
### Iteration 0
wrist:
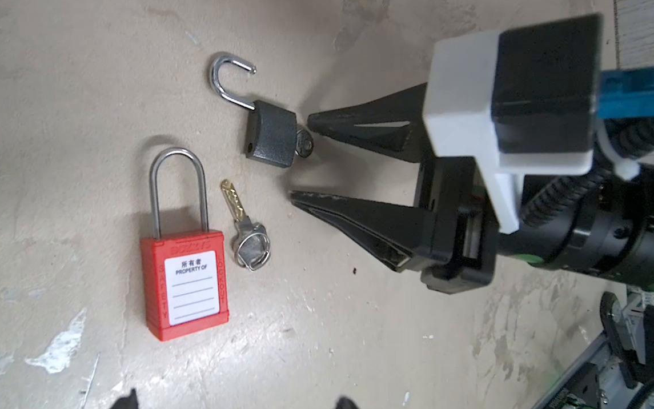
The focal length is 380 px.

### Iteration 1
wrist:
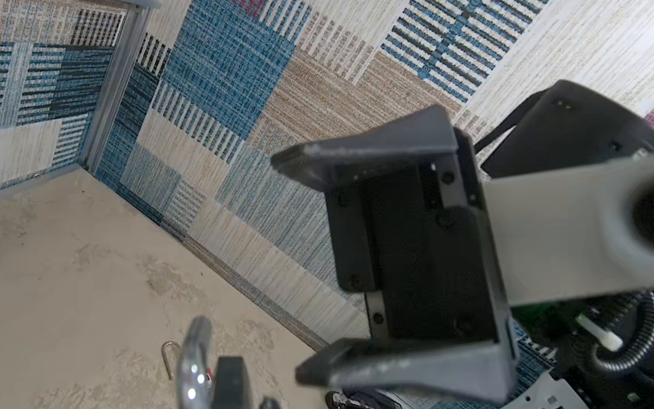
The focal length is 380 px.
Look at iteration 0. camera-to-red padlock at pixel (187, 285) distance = 17.7 centimetres
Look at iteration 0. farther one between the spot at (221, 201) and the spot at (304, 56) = the spot at (304, 56)
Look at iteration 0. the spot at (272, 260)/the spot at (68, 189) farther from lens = the spot at (272, 260)
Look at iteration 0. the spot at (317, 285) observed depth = 26.3 centimetres
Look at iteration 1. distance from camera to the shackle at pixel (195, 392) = 7.6 centimetres
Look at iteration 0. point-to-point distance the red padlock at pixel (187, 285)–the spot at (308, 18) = 17.7 centimetres
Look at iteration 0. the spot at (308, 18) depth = 25.3 centimetres
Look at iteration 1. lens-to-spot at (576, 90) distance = 22.7 centimetres
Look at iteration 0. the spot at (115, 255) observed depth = 17.0 centimetres
